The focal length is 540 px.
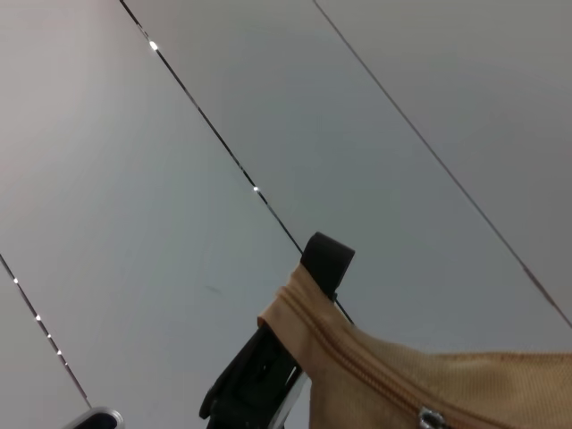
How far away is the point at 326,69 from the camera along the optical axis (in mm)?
659

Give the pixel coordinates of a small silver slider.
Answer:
(431, 418)

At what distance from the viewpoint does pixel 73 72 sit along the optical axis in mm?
950

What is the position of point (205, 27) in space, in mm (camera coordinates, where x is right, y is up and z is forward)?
(-133, 290, 838)

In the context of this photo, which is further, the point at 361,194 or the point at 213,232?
the point at 213,232

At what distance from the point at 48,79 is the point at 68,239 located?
0.295m

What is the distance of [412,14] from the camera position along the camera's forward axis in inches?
20.74

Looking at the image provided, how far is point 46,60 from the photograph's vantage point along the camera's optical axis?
945 mm

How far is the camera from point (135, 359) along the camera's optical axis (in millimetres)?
801

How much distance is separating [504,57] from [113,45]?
2.437ft

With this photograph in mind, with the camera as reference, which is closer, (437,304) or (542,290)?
(542,290)

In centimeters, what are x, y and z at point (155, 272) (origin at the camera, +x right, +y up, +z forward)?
(-21.5, -8.9, 85.6)

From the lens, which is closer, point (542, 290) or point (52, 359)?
point (542, 290)

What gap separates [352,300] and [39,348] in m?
0.466

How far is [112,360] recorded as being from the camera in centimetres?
79.3

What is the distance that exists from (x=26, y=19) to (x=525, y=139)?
87.5cm

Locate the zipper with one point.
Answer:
[375, 380]

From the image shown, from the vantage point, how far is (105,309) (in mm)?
816

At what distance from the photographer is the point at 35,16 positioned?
971mm
